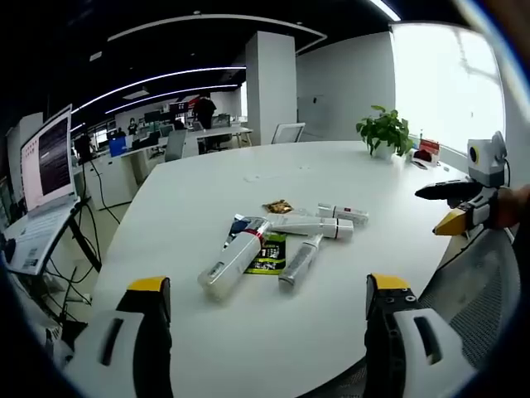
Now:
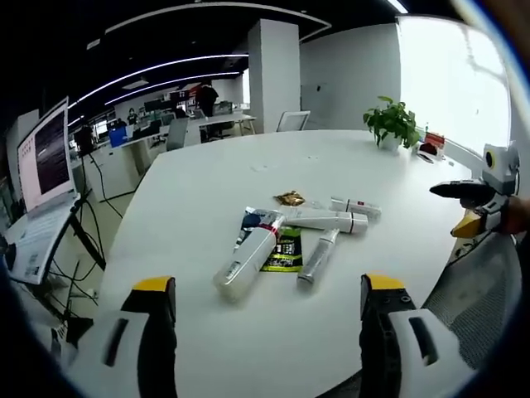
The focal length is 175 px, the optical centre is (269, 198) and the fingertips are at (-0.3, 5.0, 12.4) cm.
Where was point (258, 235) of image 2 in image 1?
[243, 238]
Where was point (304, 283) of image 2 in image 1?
[285, 284]
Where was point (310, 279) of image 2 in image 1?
[292, 280]
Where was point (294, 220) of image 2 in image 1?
[280, 227]
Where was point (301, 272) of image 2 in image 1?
[281, 274]
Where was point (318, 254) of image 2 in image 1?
[300, 257]
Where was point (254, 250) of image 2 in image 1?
[238, 253]
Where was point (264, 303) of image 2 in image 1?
[247, 303]
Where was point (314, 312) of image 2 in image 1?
[296, 312]
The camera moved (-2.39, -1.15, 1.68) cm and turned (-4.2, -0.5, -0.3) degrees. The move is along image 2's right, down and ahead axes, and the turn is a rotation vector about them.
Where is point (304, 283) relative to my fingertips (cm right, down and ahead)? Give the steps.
Same point in image 1: (285, 284)
Lens distortion: too large to triangulate
Depth by eye ≈ 22.4 cm
Right of the camera ≈ 5.0 cm
Down from the camera ≈ 12.0 cm
From the fingertips = (right, down, depth) - fingertips = (5.0, 12.0, 22.4) - (-0.3, 5.0, 12.4) = (5.3, 7.0, 10.0) cm
If I closed now, would that point be between the fingertips? no
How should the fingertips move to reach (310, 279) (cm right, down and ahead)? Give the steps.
Same point in image 1: (292, 280)
Lens distortion: too large to triangulate
Depth by eye ≈ 21.6 cm
Right of the camera ≈ 5.7 cm
Down from the camera ≈ 10.9 cm
From the fingertips = (right, down, depth) - fingertips = (5.7, 10.9, 21.6) - (-0.3, 5.0, 12.4) = (6.0, 5.9, 9.2) cm
If I closed now, would that point be between the fingertips? no
